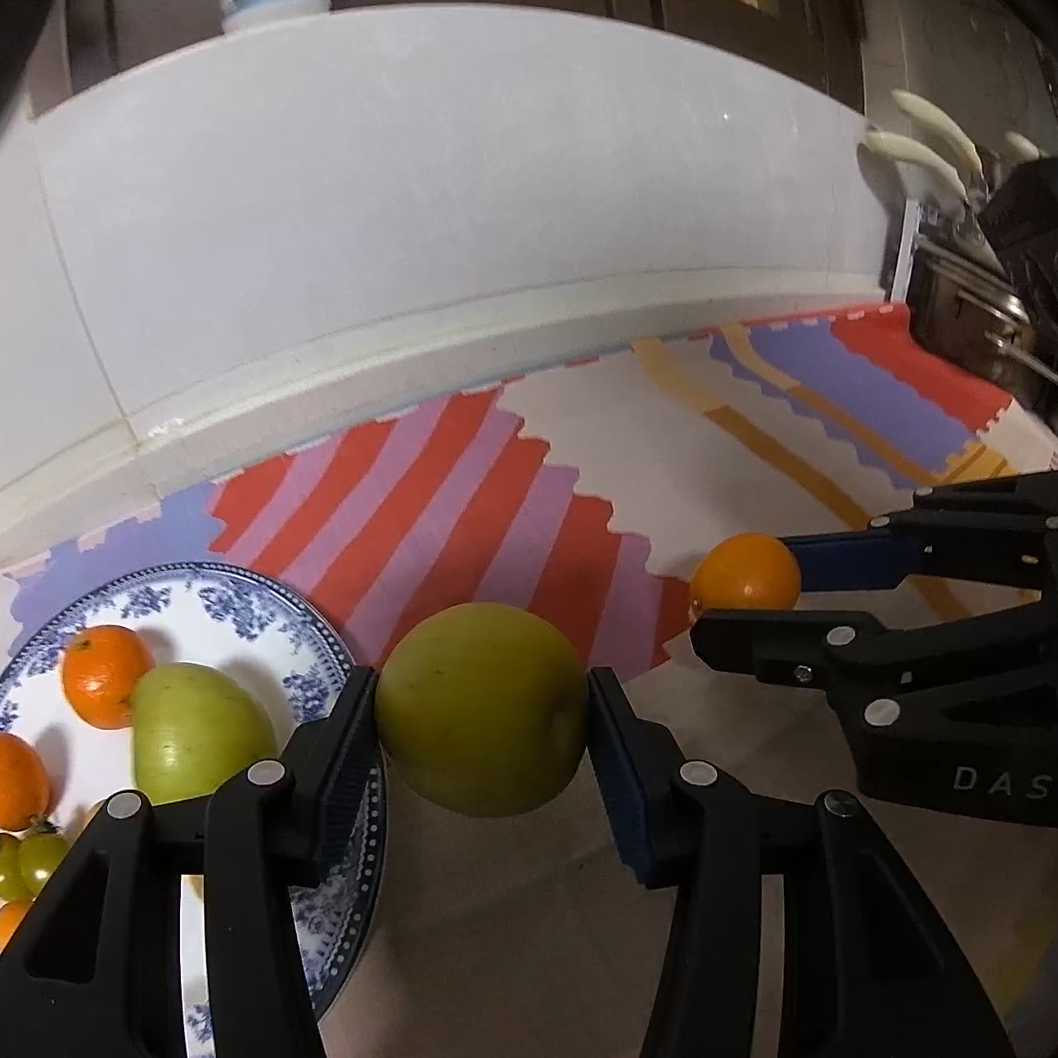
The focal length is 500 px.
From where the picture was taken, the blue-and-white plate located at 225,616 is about 18.2 centimeters away.
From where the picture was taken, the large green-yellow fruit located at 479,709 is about 9.2 centimeters away.
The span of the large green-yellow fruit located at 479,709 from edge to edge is 4.5 centimeters.
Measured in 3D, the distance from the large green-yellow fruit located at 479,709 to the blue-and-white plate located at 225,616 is 13.6 centimeters.
